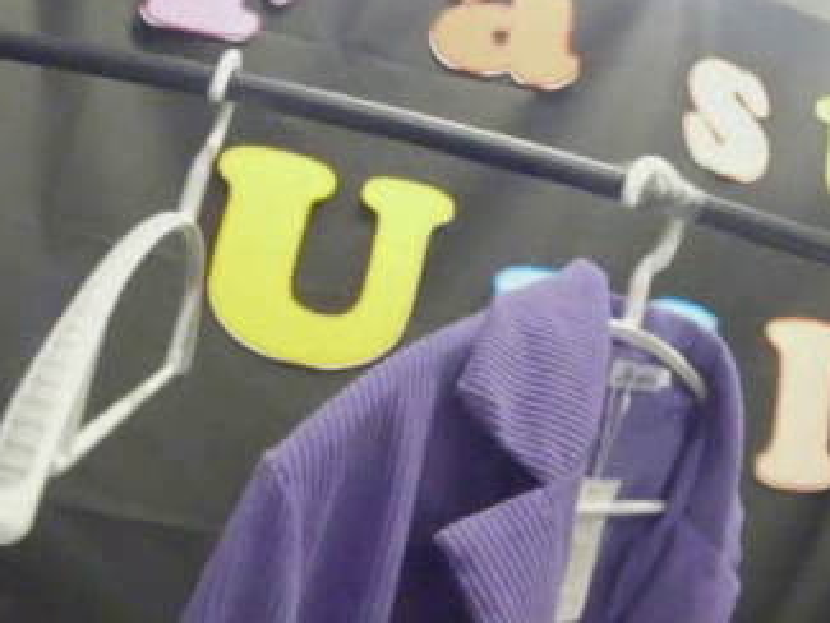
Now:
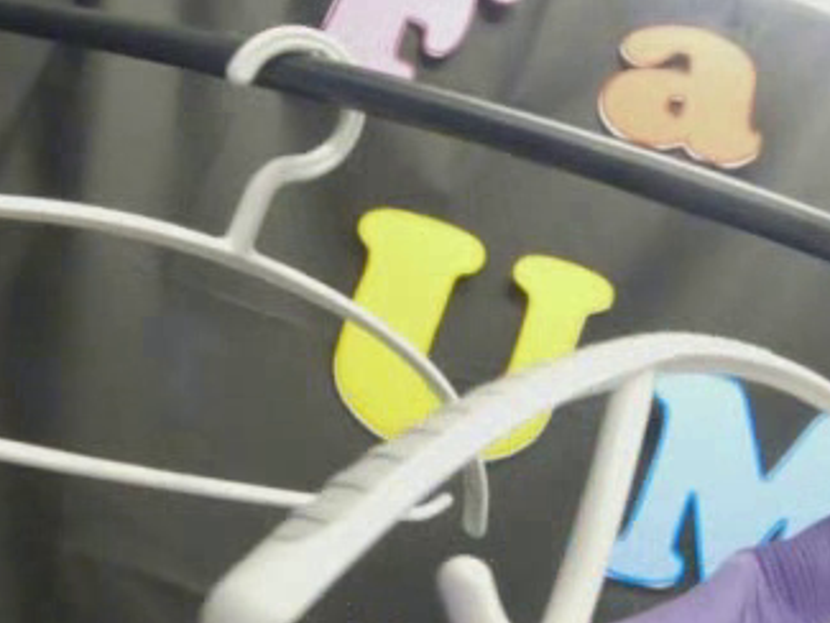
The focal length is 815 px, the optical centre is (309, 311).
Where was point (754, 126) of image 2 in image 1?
[573, 50]
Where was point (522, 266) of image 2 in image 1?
[370, 188]
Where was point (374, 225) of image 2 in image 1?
[233, 162]
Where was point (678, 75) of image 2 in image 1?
[502, 8]
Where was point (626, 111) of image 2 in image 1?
[456, 43]
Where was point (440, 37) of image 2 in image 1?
out of view
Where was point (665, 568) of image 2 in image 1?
hidden
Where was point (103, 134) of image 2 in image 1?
out of view
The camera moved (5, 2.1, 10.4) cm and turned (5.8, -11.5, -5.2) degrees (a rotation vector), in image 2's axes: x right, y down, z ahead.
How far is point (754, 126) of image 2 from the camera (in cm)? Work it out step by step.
Same point in image 1: (573, 50)
Lens distortion: too large to triangulate
Depth by eye ≈ 102.3 cm
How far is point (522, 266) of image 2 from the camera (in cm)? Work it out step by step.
Same point in image 1: (370, 188)
Lens distortion: too large to triangulate
Depth by eye ≈ 101.9 cm
